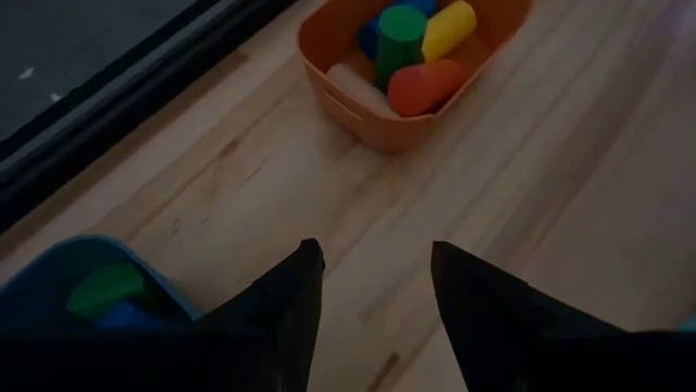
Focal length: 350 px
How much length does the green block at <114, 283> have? approximately 1.5 in
